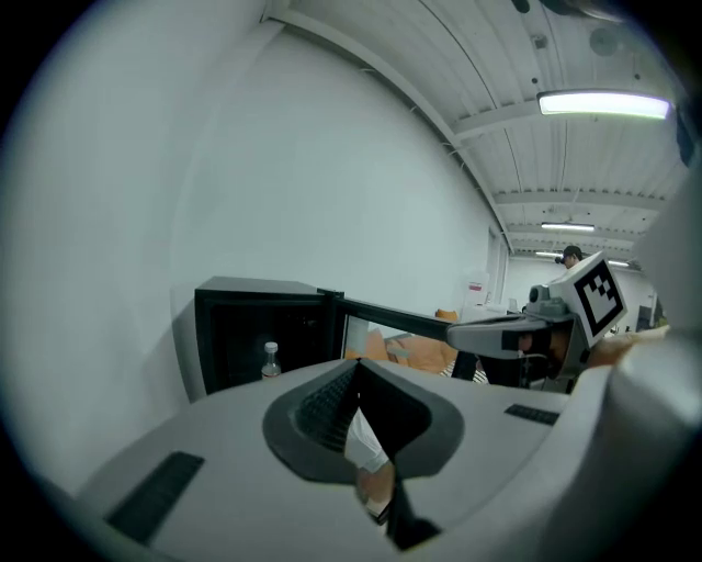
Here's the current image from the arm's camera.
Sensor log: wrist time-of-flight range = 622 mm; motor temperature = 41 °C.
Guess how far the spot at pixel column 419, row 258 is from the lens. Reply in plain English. As far as I can tell, the spot at pixel column 419, row 258 is 1329 mm from the camera.
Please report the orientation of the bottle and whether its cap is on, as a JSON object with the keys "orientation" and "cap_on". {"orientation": "upright", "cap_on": true}
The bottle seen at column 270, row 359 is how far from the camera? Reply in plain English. The range from the camera to the bottle seen at column 270, row 359 is 464 mm.
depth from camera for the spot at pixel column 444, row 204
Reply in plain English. The spot at pixel column 444, row 204 lies at roughly 1528 mm from the camera.
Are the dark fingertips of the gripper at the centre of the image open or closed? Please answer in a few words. Closed or nearly closed at the tips.
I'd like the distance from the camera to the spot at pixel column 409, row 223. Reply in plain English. The z-distance from the camera to the spot at pixel column 409, row 223 is 1213 mm.
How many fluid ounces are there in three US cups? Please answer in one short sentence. There are 24 US fluid ounces in three US cups.
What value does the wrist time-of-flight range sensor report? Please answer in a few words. 622 mm
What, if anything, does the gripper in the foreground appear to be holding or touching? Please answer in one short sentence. The gripper does not appear to be clearly holding any object.
